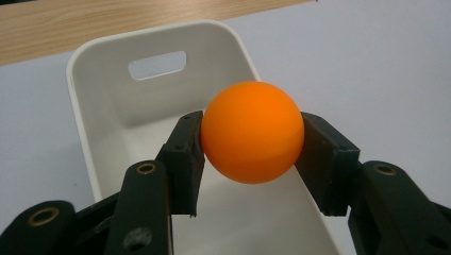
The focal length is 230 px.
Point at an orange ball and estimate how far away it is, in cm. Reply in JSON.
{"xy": [264, 156], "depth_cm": 7.9}
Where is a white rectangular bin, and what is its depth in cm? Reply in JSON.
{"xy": [133, 90], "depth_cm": 17.2}
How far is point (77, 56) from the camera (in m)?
0.120
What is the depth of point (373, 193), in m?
0.063
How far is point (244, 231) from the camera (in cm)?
19.7
